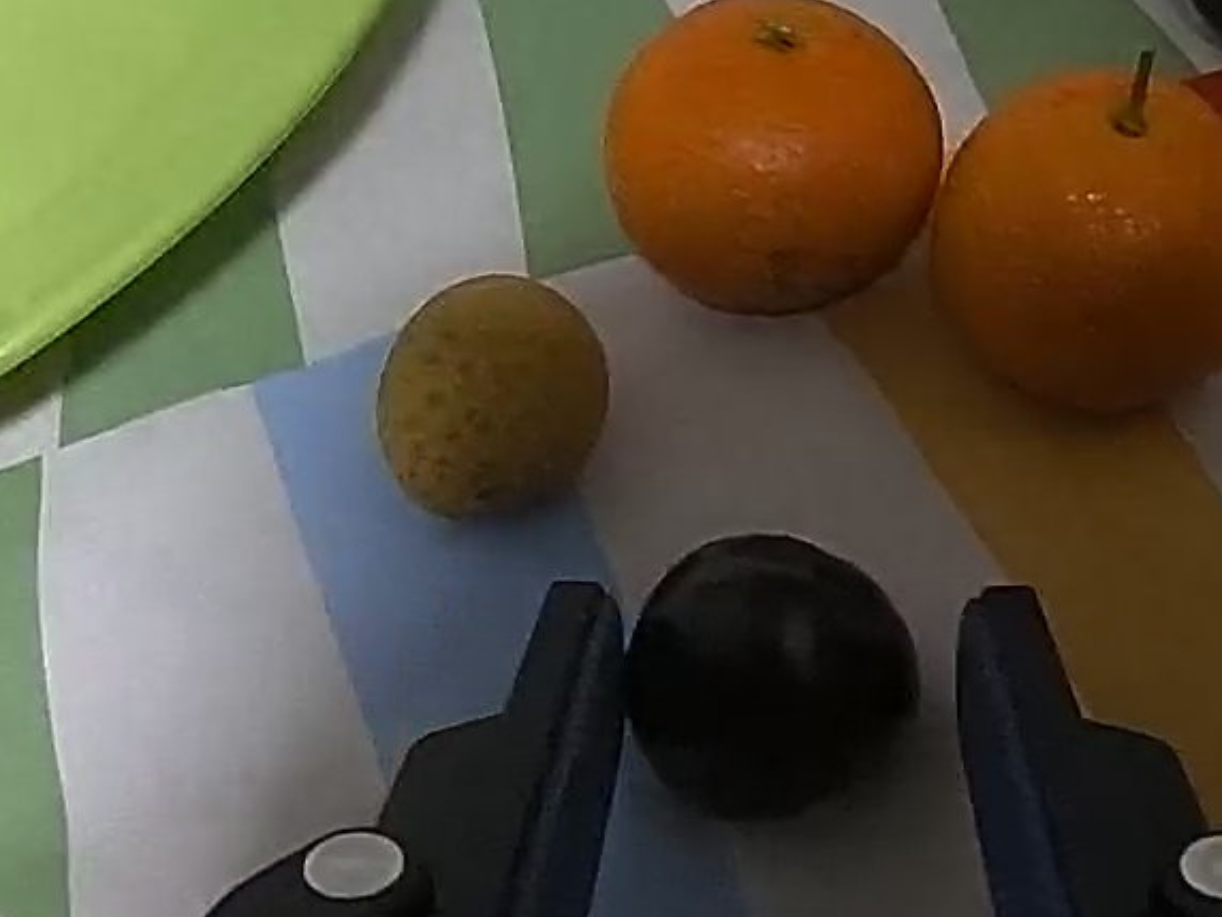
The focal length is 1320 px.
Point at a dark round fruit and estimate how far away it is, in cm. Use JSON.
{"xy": [774, 674], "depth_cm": 11.3}
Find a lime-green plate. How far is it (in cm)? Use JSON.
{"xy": [26, 18], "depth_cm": 21.5}
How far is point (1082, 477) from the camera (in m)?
0.150
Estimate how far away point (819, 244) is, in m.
0.152
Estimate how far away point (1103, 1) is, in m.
0.208
